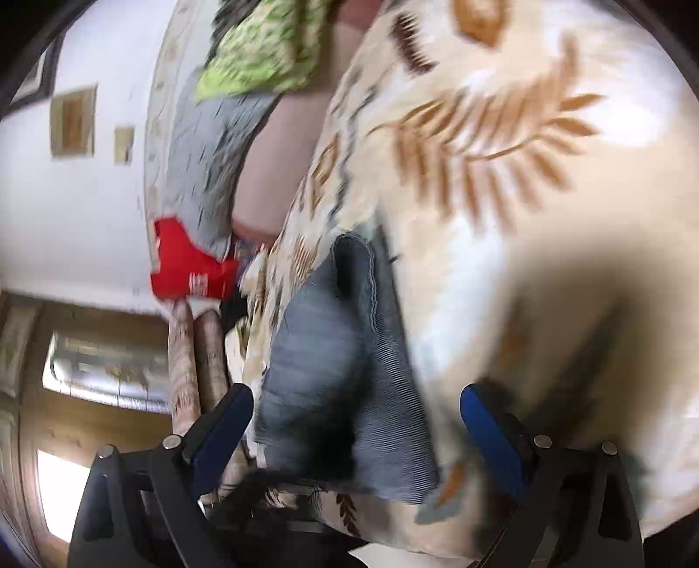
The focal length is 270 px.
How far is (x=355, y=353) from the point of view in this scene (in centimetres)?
17.8

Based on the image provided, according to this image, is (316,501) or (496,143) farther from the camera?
(316,501)

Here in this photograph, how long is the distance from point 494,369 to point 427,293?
0.061 m

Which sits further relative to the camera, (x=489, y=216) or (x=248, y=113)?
(x=248, y=113)

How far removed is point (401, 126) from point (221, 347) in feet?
2.983

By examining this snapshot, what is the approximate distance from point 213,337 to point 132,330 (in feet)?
2.804

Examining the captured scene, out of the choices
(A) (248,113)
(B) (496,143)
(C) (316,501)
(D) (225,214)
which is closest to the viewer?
(B) (496,143)

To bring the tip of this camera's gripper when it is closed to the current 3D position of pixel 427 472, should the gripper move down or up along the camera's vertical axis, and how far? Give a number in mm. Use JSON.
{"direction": "down", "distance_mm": 60}

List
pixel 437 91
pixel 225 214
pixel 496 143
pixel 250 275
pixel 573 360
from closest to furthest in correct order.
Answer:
pixel 573 360 → pixel 496 143 → pixel 437 91 → pixel 225 214 → pixel 250 275

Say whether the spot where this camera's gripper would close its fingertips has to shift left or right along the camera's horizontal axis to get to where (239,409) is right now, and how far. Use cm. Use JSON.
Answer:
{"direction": "left", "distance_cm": 4.6}

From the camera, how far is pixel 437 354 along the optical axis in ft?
0.469

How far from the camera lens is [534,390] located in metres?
0.089

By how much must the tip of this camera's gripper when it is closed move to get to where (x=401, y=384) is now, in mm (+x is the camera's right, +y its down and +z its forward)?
(28, 10, 28)

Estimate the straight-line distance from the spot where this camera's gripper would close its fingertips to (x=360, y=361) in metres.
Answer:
0.048

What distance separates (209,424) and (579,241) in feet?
0.503

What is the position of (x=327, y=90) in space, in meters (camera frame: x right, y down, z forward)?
(-0.056, -0.469, 0.439)

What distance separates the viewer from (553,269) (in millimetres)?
87

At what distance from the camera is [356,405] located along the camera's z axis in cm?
17.7

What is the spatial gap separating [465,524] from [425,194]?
0.661 ft

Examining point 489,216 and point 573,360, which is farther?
point 489,216

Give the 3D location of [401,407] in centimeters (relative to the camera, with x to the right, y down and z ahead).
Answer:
(2.9, 6.1, 15.2)

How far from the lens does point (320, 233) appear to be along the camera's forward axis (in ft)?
1.242

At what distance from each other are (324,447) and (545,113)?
0.247 meters

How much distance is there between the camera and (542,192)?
0.299ft

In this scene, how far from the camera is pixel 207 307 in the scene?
1017mm

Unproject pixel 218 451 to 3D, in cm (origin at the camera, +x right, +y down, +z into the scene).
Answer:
(-4.6, 4.9, 7.4)

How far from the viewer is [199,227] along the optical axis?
2.379 ft
